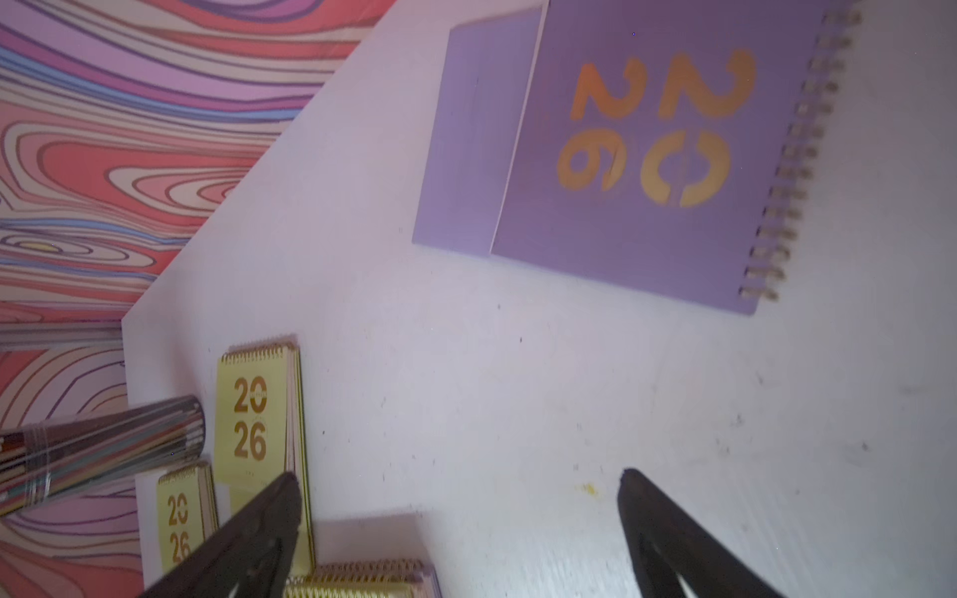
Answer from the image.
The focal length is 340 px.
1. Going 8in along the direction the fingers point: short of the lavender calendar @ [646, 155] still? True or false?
False
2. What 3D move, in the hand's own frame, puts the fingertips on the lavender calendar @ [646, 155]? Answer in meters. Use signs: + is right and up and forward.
(+0.10, +0.07, +0.13)
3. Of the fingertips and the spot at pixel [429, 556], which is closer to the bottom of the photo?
The spot at pixel [429, 556]
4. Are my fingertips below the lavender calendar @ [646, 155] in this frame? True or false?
True
